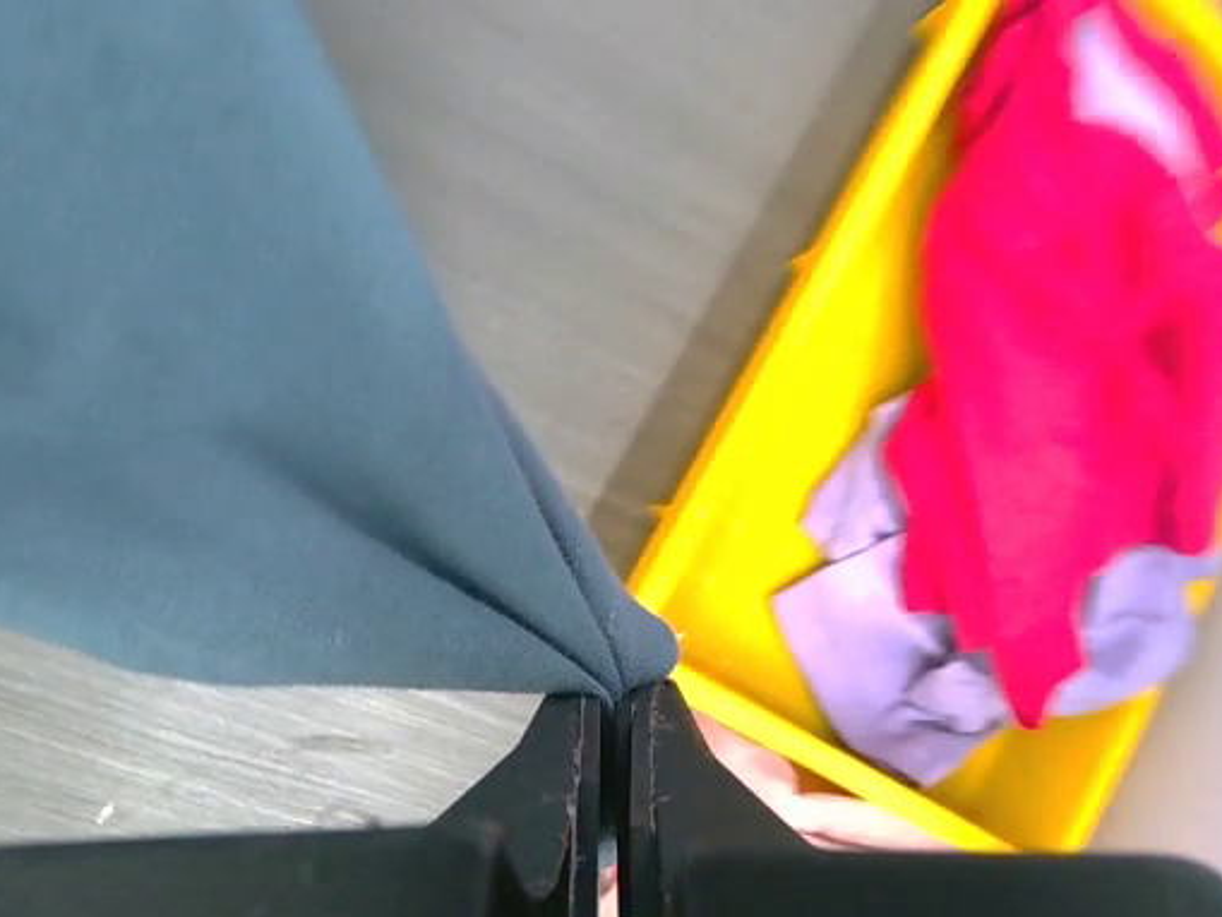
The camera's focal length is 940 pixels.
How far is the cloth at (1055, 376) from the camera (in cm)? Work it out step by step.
Actual span ≈ 25.5 cm
Edges: (935, 610), (1201, 96)
Span in the image = sqrt((1201 - 935)^2 + (610 - 96)^2) = 579 px
Depth = focal length * actual span / span in the image = 940 * 25.5 / 579 = 41.4 cm
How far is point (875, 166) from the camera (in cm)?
35.8
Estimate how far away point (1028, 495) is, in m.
0.386
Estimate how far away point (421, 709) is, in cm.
38.6
